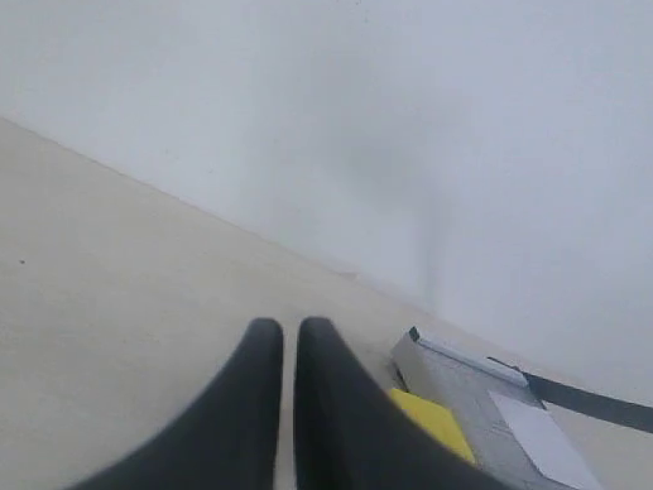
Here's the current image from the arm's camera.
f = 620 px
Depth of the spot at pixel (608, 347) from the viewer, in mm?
938
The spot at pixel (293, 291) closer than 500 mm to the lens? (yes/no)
no
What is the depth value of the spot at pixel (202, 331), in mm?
519
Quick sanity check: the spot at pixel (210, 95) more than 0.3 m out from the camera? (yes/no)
yes
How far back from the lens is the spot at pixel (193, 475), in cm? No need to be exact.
6
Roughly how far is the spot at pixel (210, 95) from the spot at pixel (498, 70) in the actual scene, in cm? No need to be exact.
32
